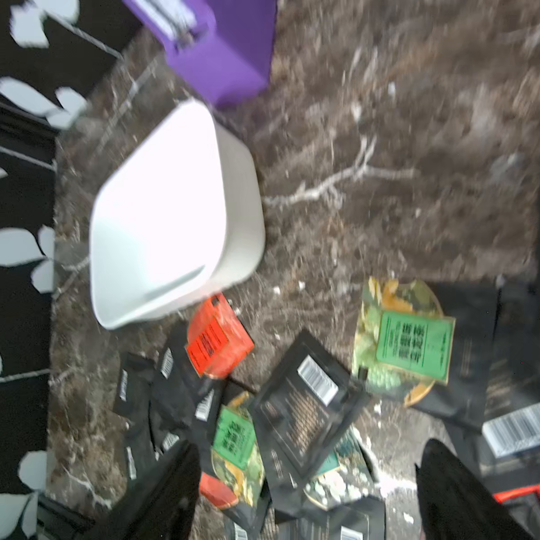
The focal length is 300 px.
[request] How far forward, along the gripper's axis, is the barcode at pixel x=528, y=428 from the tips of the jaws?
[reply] 2.0 in
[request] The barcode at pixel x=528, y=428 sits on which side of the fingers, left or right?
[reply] right
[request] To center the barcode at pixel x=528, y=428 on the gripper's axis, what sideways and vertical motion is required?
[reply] 4.8 in right, 2.1 in down
